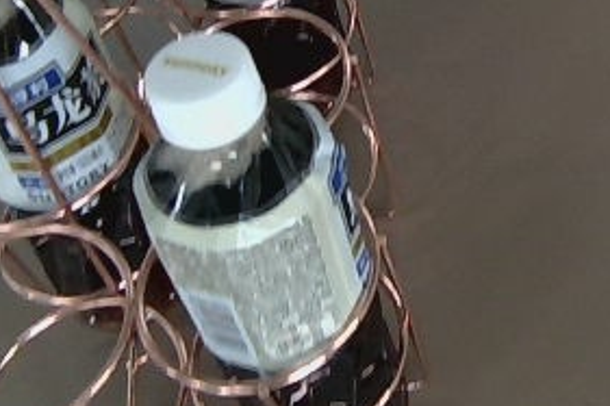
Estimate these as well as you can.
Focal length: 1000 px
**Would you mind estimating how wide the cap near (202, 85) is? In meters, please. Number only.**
0.03

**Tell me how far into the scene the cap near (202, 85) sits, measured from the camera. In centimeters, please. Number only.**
28

